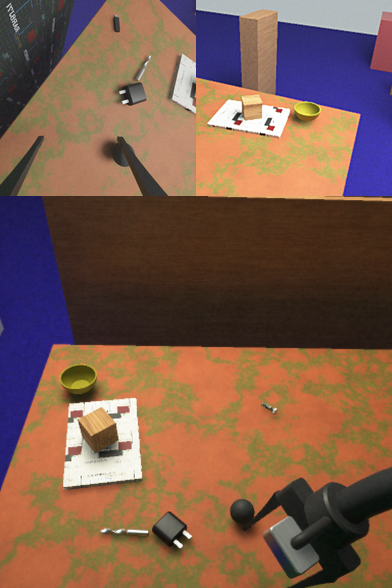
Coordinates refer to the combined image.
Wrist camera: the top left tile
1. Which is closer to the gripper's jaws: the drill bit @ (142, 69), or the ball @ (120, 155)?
ball
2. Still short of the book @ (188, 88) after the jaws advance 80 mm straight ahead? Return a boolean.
True
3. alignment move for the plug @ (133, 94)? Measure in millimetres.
right 113, up 29
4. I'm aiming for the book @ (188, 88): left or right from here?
right
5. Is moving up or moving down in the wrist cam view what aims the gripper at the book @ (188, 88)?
up
